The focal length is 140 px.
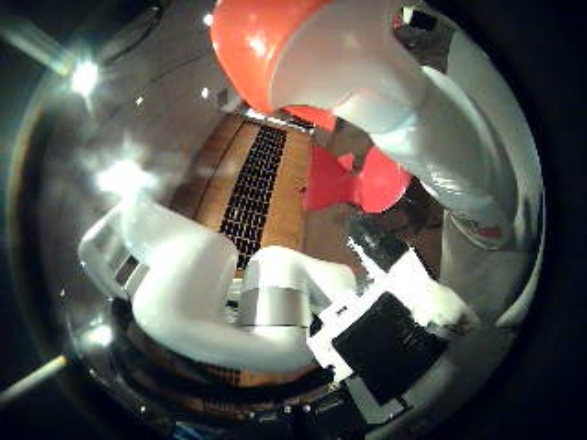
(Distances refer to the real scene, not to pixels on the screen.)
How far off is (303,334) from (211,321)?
0.087 metres

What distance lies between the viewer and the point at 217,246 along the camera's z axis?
15.4cm

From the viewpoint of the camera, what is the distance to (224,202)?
8.747ft

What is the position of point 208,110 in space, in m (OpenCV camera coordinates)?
(-1.858, -2.316, 2.237)

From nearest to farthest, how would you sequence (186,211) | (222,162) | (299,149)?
(186,211), (222,162), (299,149)

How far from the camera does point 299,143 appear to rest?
12.693 ft

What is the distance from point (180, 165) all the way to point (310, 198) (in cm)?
288.4

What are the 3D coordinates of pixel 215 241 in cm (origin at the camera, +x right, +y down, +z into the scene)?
(-9.6, 3.0, 15.6)

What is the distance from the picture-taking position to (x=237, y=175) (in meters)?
2.923

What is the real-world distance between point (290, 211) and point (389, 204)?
2485 mm

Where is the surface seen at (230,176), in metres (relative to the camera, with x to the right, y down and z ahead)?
(-1.400, -0.890, 2.853)

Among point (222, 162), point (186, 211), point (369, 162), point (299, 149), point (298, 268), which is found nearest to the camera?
point (298, 268)

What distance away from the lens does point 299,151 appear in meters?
3.760

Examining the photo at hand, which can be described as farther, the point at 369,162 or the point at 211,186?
the point at 211,186

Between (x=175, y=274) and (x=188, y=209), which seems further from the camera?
(x=188, y=209)

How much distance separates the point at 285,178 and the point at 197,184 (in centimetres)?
200.3

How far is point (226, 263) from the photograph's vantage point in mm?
155

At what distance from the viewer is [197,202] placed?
2443 millimetres

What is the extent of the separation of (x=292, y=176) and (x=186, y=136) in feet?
8.318

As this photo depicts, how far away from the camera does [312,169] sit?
3.082 feet

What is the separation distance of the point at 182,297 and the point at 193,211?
295.9cm

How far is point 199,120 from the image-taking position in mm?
2129

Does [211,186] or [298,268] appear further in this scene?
[211,186]
